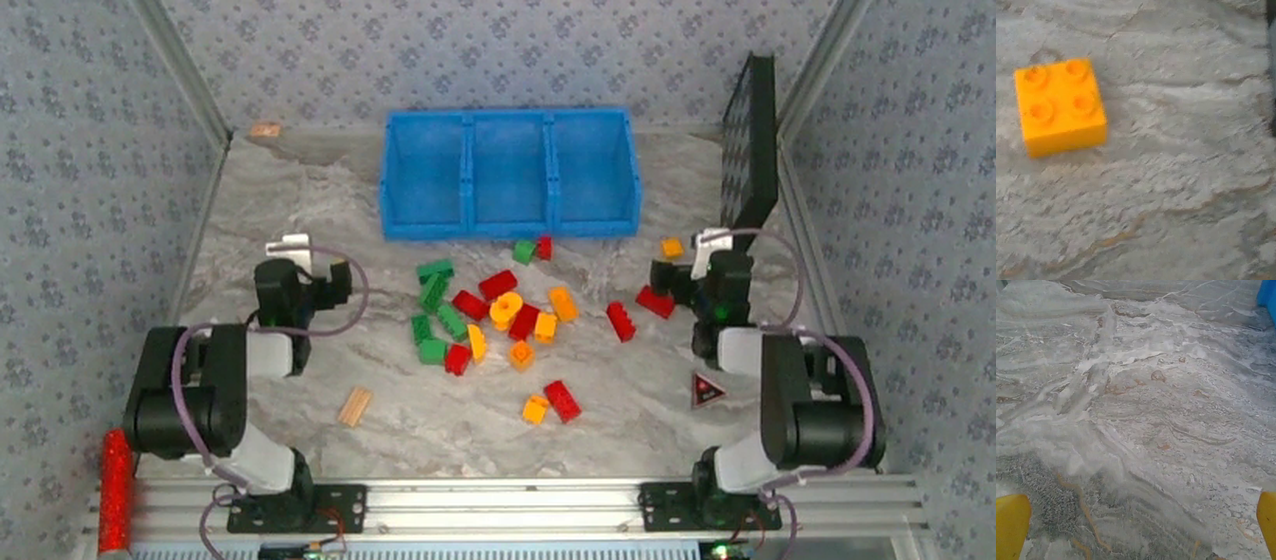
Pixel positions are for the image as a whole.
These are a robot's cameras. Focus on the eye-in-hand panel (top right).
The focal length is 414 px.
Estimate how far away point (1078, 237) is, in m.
0.149
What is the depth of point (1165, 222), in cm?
15.2
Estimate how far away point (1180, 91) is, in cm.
18.4
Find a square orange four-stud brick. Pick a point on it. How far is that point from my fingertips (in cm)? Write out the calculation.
Where the fingertips would meet: at (1098, 234), depth ≈ 9.3 cm
Square orange four-stud brick: at (1061, 104), depth ≈ 15.9 cm
Forward = object depth - fingertip depth = 15.9 - 9.3 = 6.6 cm
Right of the fingertips ≈ -1.3 cm
Down from the fingertips ≈ -2.6 cm
Total distance = √(forward² + right² + down²) = √(6.6² + (-1.3)² + (-2.6)²) = 7.2 cm
